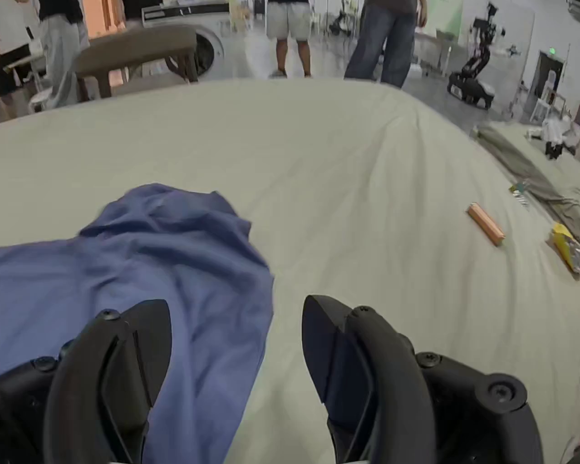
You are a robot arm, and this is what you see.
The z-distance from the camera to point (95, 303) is 18.0cm.
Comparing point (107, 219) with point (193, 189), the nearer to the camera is point (107, 219).
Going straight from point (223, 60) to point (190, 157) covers 153.4cm.
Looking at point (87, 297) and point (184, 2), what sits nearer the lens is point (87, 297).
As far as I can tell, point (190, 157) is 36.2cm from the camera.
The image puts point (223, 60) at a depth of 144.7cm.
